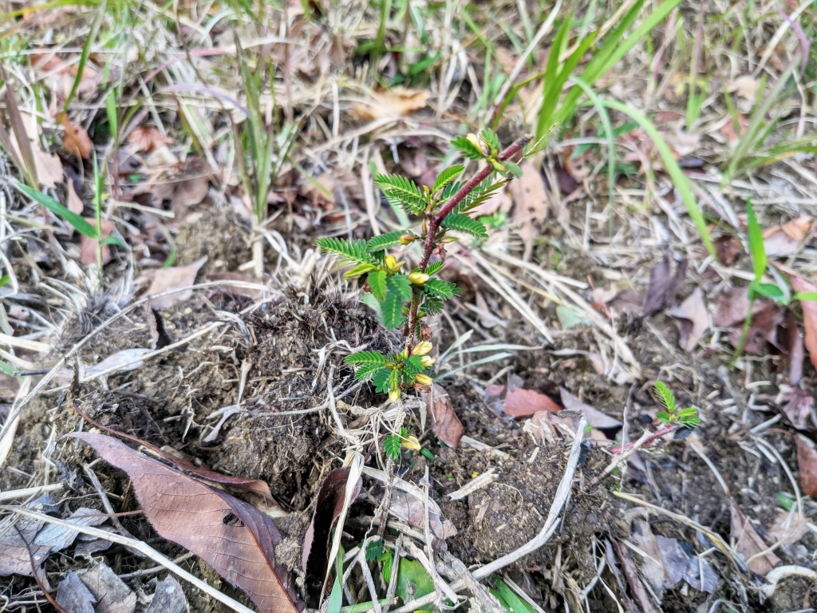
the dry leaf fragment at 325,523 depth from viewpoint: 22 cm.
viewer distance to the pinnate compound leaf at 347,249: 18 cm.
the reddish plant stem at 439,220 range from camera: 18 cm.
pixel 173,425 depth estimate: 25 cm.
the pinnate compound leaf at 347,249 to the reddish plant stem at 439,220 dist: 3 cm.
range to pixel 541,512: 22 cm.
